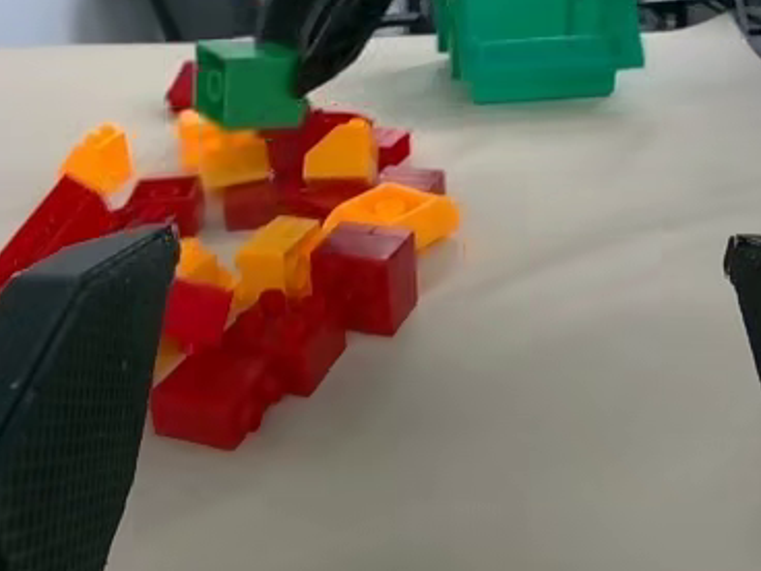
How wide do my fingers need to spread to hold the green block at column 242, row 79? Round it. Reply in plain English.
The physical width of the green block at column 242, row 79 comes out to 4 cm.

